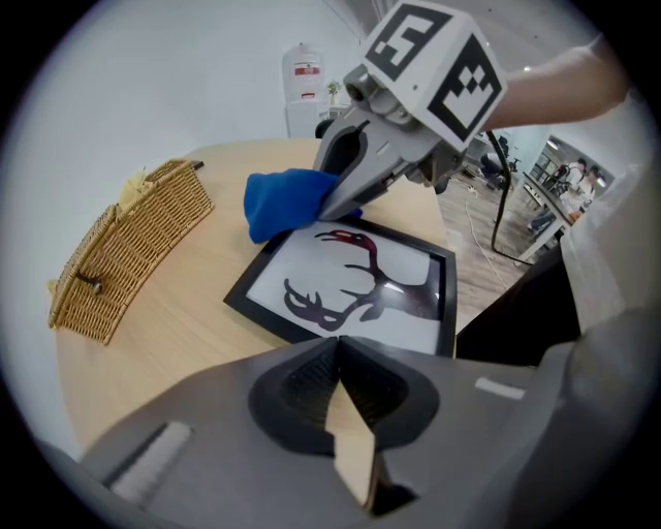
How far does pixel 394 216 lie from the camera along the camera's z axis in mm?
209

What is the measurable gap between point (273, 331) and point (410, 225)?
0.678 ft

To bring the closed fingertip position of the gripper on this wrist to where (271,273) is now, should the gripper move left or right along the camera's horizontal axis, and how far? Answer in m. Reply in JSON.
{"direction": "left", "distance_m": 0.067}

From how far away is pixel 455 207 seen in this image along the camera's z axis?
1529mm

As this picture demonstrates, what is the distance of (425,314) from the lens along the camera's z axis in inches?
4.95

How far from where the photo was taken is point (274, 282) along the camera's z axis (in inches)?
5.61

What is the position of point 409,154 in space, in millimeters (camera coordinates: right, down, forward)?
(52, -74, 85)

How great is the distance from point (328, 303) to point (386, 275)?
2.47 inches

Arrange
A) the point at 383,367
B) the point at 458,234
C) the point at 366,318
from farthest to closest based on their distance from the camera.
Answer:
the point at 458,234 → the point at 366,318 → the point at 383,367

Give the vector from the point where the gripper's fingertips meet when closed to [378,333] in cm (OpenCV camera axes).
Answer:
(3.0, 0.2, 0.8)

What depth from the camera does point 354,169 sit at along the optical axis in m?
0.119

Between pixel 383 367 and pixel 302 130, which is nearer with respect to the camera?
pixel 383 367

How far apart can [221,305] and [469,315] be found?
129.7 cm

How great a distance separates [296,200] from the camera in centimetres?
13.9

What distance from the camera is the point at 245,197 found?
0.479 feet

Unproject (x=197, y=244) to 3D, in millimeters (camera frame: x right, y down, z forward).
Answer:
(-186, -29, 180)

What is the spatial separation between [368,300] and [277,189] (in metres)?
0.128

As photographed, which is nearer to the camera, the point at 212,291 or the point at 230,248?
the point at 212,291

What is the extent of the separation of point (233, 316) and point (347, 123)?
212mm

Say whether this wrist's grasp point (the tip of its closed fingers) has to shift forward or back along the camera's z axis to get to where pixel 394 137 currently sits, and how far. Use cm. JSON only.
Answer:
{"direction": "back", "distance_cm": 1.9}

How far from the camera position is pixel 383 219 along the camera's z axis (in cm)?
20.4

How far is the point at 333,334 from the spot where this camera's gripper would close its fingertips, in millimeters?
10

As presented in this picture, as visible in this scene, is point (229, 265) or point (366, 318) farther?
point (229, 265)

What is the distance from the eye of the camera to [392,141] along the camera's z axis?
9.2 cm

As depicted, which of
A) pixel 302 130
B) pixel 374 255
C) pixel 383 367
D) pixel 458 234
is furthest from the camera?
pixel 458 234

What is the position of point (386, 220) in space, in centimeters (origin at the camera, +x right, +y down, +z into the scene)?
(7.6, -6.1, 20.3)
